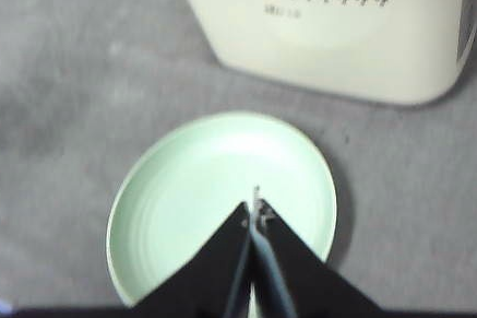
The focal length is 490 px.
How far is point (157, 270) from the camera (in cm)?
41.4
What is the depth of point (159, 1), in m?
0.630
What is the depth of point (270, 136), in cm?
44.7
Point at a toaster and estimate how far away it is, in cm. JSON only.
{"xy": [360, 11], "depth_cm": 35.1}
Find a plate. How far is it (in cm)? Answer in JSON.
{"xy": [205, 168], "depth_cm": 45.4}
